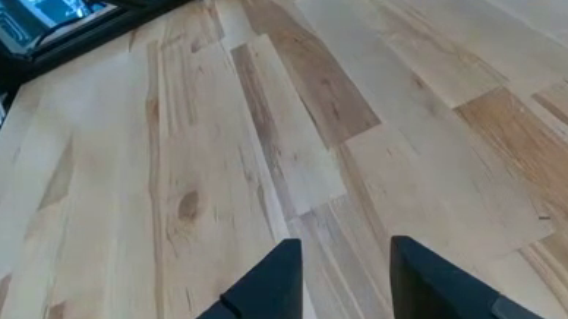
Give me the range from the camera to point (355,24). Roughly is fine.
Depth: 46 centimetres.

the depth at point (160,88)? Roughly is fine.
The depth is 53 centimetres.

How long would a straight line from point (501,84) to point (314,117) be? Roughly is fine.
approx 14 centimetres

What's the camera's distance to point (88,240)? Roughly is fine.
I'd estimate 37 centimetres.

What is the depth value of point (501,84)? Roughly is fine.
Close to 32 centimetres.

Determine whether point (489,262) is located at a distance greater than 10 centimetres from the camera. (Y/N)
Y

